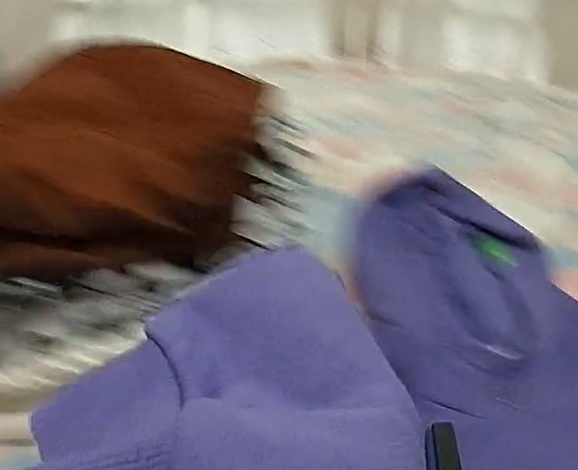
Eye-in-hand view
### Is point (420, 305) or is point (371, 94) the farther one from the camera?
point (371, 94)

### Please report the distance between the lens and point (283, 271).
140 mm

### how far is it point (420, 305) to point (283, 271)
313 mm

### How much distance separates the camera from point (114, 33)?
1239 mm

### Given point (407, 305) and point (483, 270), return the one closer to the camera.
point (407, 305)

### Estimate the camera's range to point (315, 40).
1275 mm

